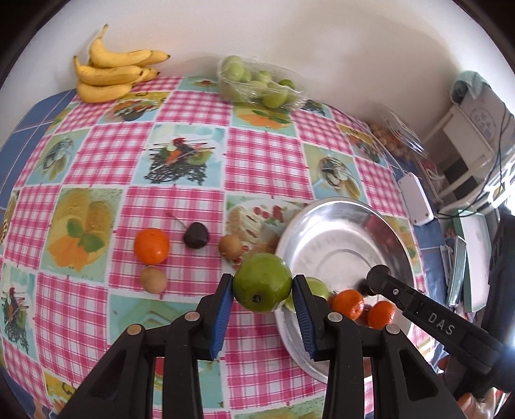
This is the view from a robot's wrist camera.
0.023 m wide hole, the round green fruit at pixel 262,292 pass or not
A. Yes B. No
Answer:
B.
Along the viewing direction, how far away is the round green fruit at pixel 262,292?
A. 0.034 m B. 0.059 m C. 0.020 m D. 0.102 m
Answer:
D.
